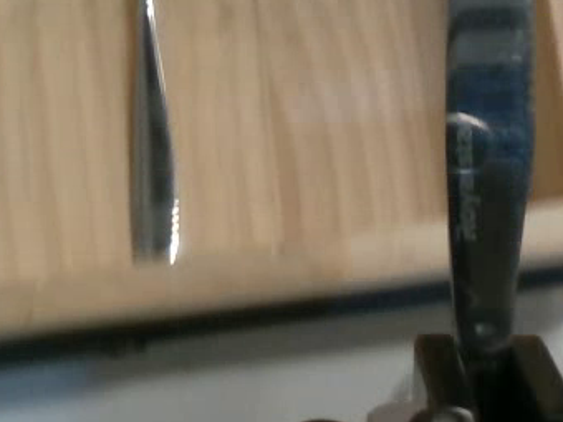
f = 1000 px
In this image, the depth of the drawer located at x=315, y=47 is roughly 0.44m.
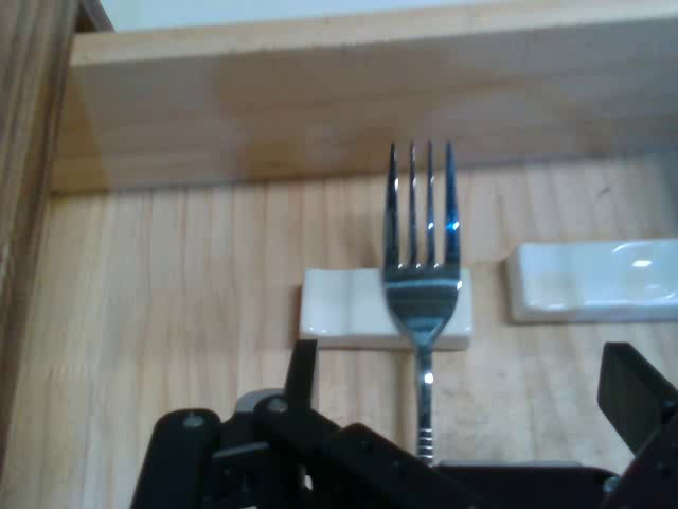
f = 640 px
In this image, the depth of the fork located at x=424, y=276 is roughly 0.27m.
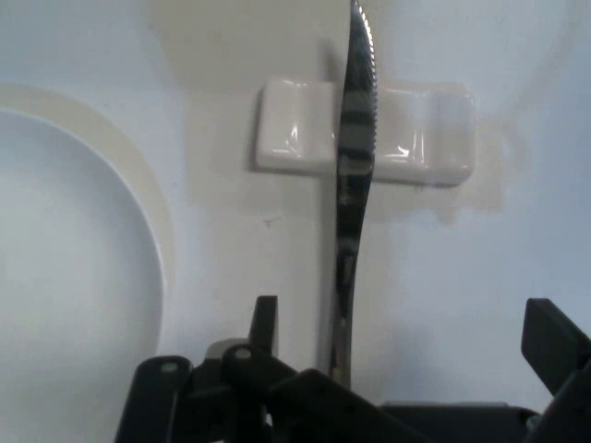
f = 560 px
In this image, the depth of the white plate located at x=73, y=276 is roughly 0.27m.
